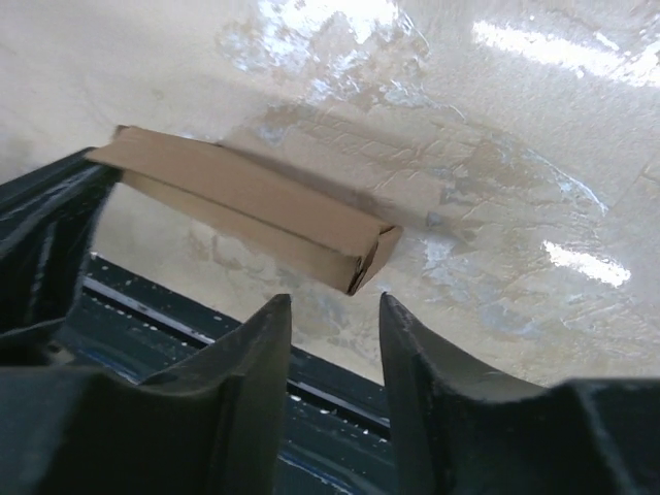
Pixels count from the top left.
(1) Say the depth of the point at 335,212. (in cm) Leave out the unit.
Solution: 16.8
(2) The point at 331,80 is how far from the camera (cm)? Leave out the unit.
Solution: 22.5
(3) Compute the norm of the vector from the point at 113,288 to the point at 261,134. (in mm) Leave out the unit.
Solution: 203
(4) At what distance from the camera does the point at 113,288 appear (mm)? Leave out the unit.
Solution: 347
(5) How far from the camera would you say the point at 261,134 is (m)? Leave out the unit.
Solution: 0.250
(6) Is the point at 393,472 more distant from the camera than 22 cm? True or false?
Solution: true
